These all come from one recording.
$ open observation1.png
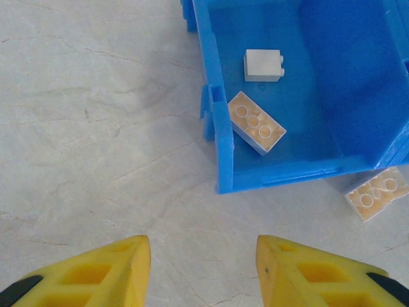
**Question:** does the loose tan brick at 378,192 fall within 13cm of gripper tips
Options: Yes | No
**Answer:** No

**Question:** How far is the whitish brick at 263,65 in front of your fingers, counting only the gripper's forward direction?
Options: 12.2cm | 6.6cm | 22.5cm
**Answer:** 22.5cm

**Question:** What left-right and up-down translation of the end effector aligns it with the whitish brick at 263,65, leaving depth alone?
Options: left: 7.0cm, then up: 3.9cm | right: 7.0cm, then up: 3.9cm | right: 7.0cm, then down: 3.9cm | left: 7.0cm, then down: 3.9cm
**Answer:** right: 7.0cm, then up: 3.9cm

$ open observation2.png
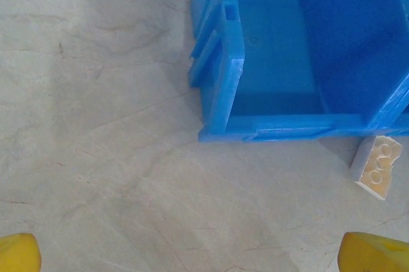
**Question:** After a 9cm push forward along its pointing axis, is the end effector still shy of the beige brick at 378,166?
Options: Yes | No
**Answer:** Yes

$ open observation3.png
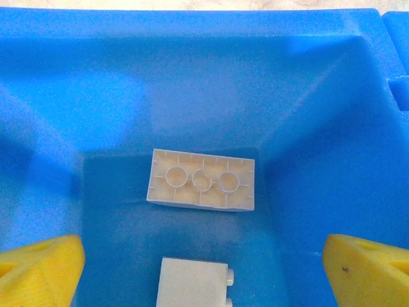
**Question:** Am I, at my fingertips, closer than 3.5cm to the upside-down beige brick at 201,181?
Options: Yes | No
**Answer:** No

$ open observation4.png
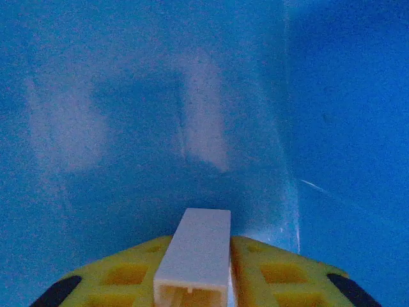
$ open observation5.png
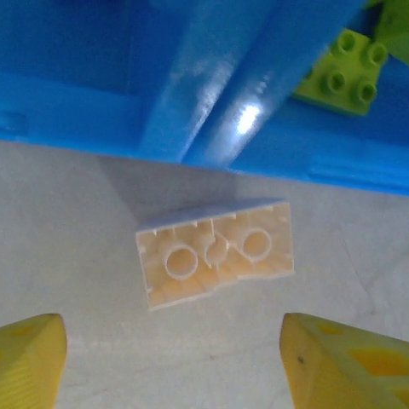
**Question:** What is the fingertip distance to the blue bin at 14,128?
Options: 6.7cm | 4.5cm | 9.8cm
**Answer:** 6.7cm

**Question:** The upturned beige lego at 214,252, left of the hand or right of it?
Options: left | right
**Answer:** right

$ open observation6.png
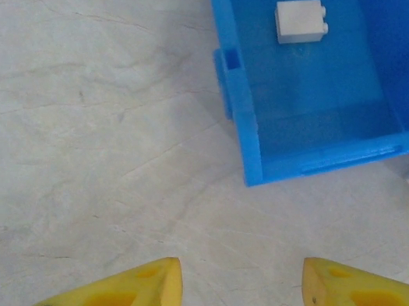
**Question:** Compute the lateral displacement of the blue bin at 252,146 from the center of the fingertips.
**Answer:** right: 0.7cm

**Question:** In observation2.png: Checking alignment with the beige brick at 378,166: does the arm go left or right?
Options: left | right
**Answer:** right

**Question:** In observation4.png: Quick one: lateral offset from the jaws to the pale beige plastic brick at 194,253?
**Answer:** left: 0.3cm

